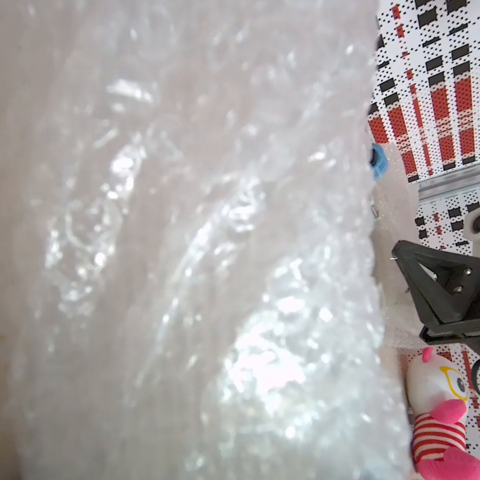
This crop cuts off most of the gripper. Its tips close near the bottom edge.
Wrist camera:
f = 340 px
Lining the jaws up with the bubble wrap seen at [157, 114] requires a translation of 8 millimeters left and 86 millimeters up.
